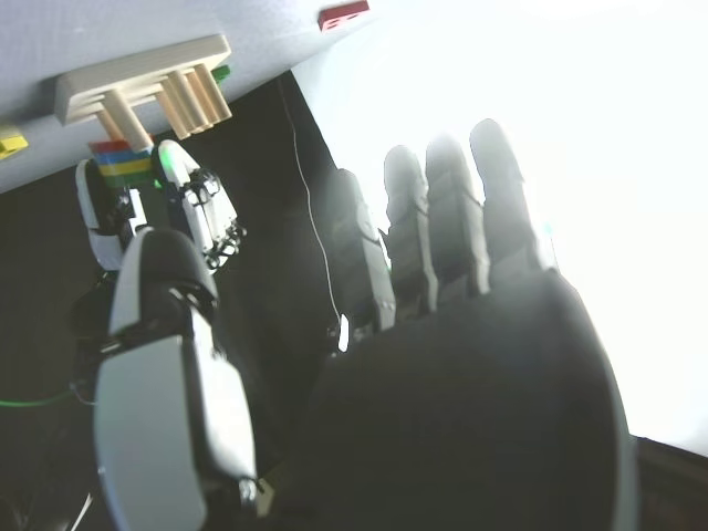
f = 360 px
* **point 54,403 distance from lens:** 68.9 centimetres
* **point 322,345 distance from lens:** 95.3 centimetres
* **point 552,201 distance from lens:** 57.9 centimetres
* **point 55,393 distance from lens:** 69.0 centimetres
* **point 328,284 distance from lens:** 95.6 centimetres
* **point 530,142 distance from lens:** 56.4 centimetres
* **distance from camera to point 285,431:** 91.9 centimetres
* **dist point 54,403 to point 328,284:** 60.4 centimetres
